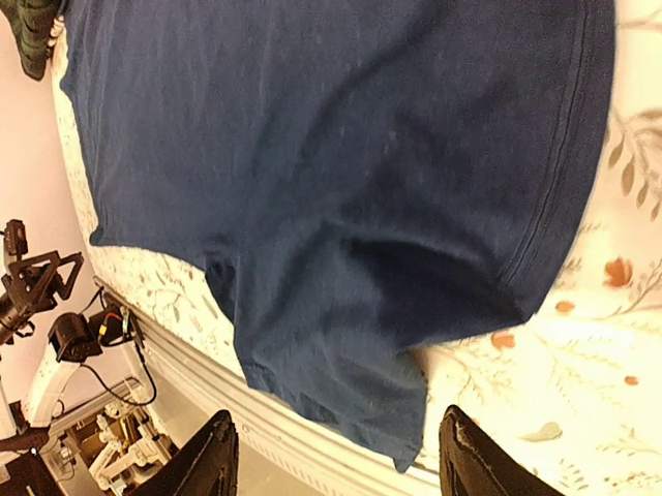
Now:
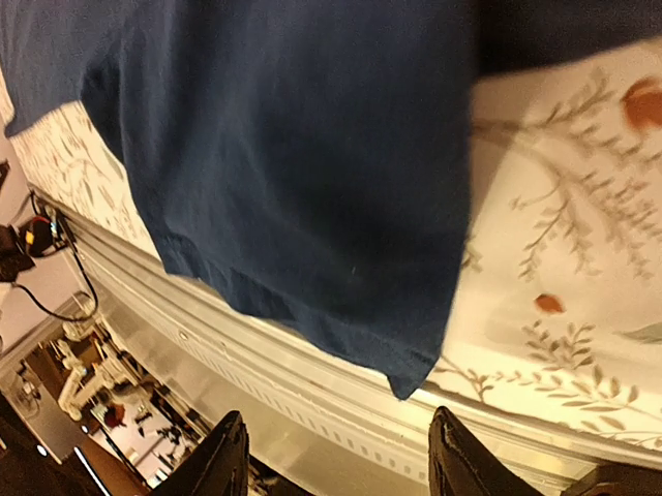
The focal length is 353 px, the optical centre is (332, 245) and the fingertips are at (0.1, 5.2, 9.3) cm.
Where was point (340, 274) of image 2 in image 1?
[365, 405]
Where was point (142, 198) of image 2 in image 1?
[240, 341]
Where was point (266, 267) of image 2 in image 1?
[328, 398]
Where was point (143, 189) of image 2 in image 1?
[243, 338]
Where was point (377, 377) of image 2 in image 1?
[386, 460]
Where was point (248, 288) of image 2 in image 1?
[311, 405]
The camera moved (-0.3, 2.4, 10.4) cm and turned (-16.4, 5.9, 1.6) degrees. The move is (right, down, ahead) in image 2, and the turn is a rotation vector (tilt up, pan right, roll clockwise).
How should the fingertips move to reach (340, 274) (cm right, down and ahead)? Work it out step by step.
Match in image 1: (365, 405)
Lens distortion: too large to triangulate
Depth ~ 10.2 cm
Right of the camera = (x - centre x) * depth / focal length = (340 - 332) * 10.2 / 353 = 0.2 cm
Down from the camera = (y - centre y) * depth / focal length = (274 - 245) * 10.2 / 353 = 0.8 cm
From the fingertips = (right, down, depth) - fingertips = (0.2, 0.8, 10.2) - (0.1, 5.2, 9.3) = (0.1, -4.4, 0.9) cm
Between the fingers? no
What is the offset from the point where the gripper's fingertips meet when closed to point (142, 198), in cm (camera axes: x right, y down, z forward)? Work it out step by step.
Match in image 1: (240, 341)
Lens distortion: too large to triangulate
Depth ~ 15.1 cm
Right of the camera ~ -9.1 cm
Down from the camera ~ -2.3 cm
From the fingertips = (right, down, depth) - fingertips = (-9.1, -2.3, 15.1) - (0.1, 5.2, 9.3) = (-9.2, -7.5, 5.8) cm
Between the fingers? no
